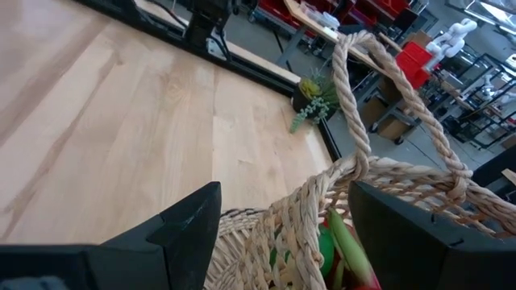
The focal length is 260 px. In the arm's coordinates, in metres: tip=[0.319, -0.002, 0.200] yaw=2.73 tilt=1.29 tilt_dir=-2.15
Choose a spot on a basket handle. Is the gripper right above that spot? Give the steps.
Basket handle: pixel (363, 39)
Where the gripper would land: below the picture
Offset right in the picture ~ 0.064 m
Offset up in the picture ~ 0.161 m
Picture right, in the arm's axes = (cos(yaw), sin(yaw)) = (cos(2.73), sin(2.73)) = (-0.916, 0.400)
Picture up, in the arm's axes = (-sin(yaw), cos(yaw)) = (-0.400, -0.916)
Move = offset right * picture right + offset up * picture up = 0.064 * (-0.916, 0.400) + 0.161 * (-0.400, -0.916) = (-0.123, -0.122) m
Target = tip + move = (0.319, -0.002) + (-0.123, -0.122) = (0.196, -0.124) m
Length of the move = sqrt((-0.123)**2 + (-0.122)**2) = 0.173 m
Lined up (within 0.02 m)? 0.173 >= 0.02, so no
